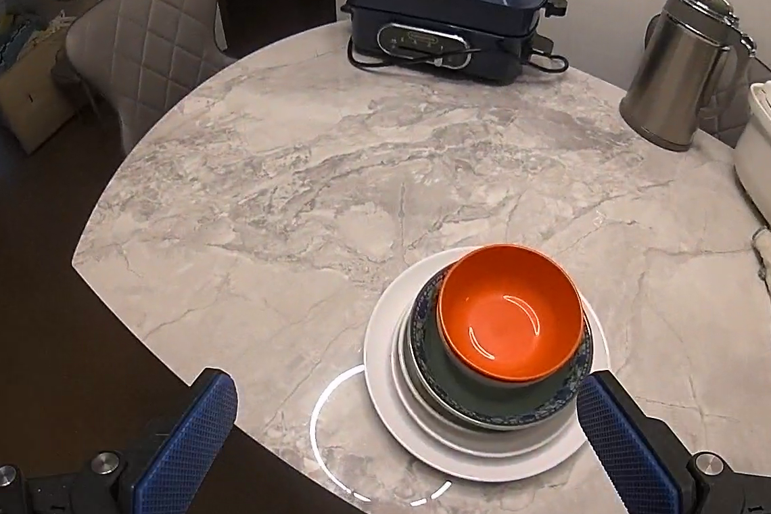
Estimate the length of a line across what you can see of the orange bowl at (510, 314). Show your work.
Physical size: about 11.8 cm
Edges: (444, 281), (577, 347)
Size in pixels = sqrt((577 - 444)^2 + (347 - 281)^2) = 148 px
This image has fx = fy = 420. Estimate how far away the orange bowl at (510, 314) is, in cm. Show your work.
Depth = focal length * physical size / size in pixels = 420 * 11.8 / 148 = 33.5 cm
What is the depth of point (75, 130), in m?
1.864
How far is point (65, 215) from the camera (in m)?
1.498
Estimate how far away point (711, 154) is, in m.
0.613
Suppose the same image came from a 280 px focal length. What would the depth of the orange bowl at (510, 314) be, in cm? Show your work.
Depth = focal length * physical size / size in pixels = 280 * 11.8 / 148 = 22.3 cm
